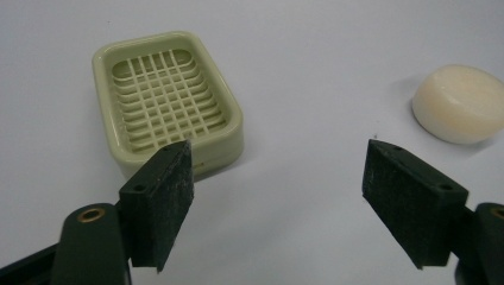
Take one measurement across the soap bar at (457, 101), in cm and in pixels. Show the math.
Real size ≈ 6.7 cm
Endpoints: (457, 64), (457, 143)
Size in the image = 143 − 64 = 79 px
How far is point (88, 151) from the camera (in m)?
0.184
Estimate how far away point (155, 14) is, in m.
0.287
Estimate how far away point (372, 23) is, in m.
0.309
